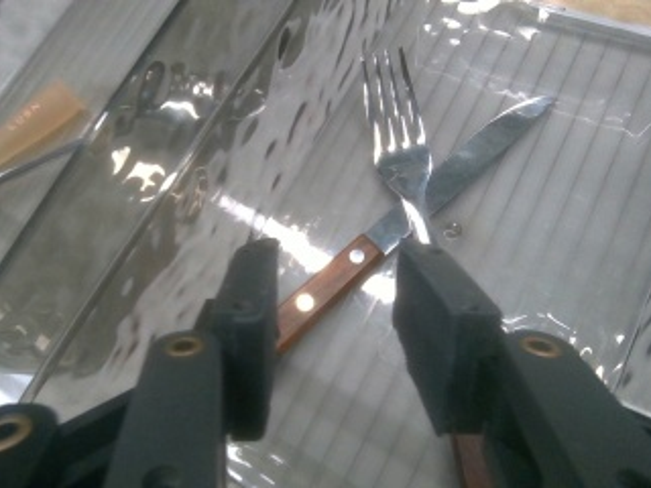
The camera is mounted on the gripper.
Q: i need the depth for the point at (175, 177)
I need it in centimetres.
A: 12.9 cm
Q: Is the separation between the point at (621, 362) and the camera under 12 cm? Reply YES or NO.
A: NO
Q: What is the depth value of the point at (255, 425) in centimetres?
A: 7.9 cm
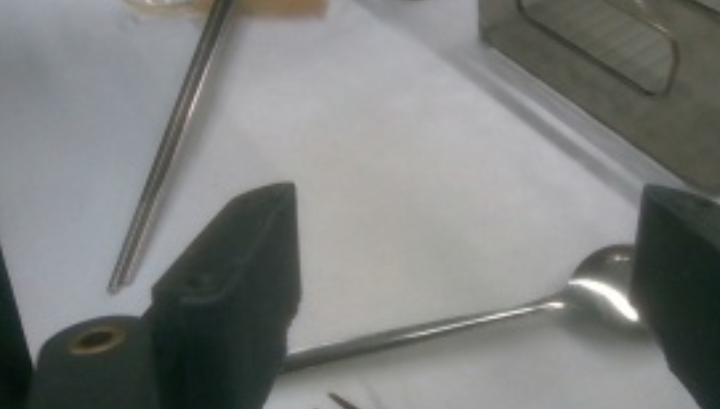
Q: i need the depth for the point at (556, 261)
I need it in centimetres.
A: 21.4 cm
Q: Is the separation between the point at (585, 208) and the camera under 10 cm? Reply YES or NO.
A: NO
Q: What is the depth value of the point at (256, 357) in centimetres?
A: 7.9 cm
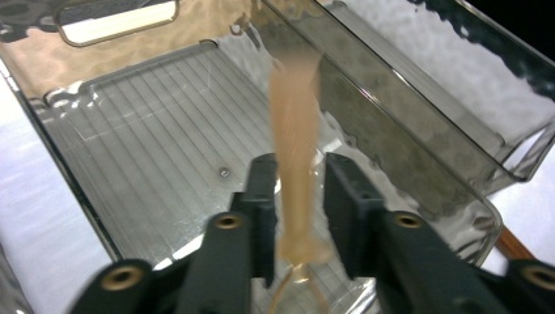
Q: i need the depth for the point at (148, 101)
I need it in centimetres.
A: 22.4 cm
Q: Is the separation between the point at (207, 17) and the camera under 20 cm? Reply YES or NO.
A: NO
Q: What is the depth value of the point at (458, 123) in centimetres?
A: 29.1 cm
